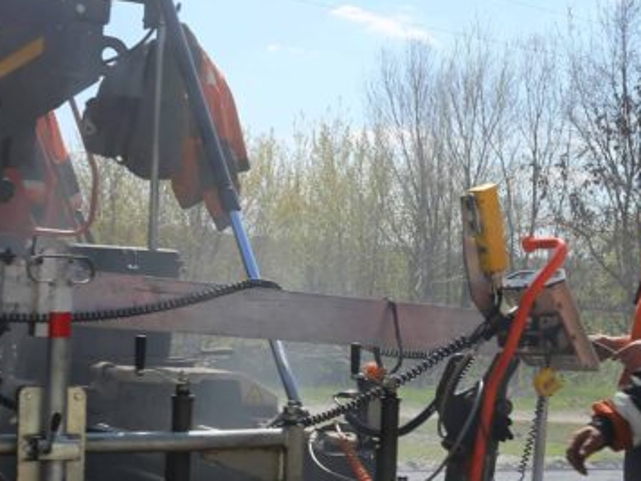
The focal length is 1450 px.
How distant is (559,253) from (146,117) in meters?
1.82

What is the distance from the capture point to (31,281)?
11.6 ft

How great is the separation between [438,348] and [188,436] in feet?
3.25

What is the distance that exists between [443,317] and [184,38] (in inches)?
62.8

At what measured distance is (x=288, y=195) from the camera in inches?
1212

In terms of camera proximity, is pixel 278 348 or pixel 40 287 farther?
pixel 278 348

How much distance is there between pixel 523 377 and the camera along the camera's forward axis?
64.5 ft

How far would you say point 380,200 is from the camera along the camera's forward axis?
30.4 metres

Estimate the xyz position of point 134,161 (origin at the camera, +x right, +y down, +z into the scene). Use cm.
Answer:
(-69, -29, 548)

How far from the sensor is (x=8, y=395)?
12.3 ft

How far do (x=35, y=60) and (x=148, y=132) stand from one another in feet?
3.76

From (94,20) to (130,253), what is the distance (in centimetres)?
103

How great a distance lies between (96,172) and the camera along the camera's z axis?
5.75 metres

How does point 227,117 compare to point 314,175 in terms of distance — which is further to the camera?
point 314,175

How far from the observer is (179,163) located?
217 inches

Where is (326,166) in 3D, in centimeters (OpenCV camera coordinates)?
(15, -156, 3087)

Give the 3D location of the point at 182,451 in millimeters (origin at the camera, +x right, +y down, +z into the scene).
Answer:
(-344, 530, 3672)

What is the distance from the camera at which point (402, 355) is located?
4.32m

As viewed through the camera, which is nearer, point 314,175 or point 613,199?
point 613,199

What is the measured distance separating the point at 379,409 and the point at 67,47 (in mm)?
1400

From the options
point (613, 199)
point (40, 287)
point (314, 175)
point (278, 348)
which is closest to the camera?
point (40, 287)

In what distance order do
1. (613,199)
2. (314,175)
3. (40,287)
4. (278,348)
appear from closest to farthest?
(40,287), (278,348), (613,199), (314,175)

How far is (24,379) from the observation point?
5.10m
